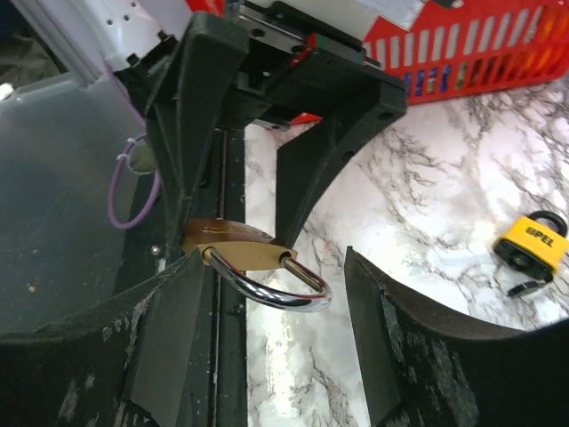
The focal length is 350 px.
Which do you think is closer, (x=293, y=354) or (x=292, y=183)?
(x=292, y=183)

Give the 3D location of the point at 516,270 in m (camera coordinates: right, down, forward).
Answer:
(0.205, 0.049, 0.308)

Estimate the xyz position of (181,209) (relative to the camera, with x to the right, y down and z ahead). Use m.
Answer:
(-0.055, -0.003, 0.183)

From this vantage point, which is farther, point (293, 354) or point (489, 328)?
point (293, 354)

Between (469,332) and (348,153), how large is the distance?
0.147m

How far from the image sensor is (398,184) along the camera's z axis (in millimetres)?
391

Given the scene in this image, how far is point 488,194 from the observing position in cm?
35.7

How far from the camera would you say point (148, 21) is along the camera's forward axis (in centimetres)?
38.1

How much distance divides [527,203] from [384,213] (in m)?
0.138

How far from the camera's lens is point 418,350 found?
0.226 ft

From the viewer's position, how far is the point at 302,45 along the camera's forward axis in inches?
6.11

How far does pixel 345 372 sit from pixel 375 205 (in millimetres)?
175

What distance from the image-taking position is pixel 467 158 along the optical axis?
388 mm

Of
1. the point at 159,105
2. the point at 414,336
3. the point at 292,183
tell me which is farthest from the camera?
the point at 292,183

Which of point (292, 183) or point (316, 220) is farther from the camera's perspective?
point (316, 220)

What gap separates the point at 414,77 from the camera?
0.406 meters

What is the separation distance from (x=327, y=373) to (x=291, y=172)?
18.3 centimetres

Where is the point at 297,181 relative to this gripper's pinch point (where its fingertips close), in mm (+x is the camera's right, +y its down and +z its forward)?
(13, -41, 70)

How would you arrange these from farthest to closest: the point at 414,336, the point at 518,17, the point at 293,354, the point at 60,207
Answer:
the point at 60,207, the point at 518,17, the point at 293,354, the point at 414,336

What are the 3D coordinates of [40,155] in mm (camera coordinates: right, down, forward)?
(-433, -106, 606)

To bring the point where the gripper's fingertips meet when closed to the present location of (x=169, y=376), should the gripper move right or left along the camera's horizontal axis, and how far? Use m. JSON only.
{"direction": "left", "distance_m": 0.030}

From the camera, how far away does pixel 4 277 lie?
0.457 metres

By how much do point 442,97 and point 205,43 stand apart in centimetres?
39.1

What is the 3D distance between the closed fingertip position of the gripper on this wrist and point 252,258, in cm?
5.2

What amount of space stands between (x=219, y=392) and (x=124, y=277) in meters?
0.184

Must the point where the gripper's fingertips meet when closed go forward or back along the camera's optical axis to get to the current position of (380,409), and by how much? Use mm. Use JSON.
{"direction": "back", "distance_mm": 51}

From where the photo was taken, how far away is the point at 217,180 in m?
0.467
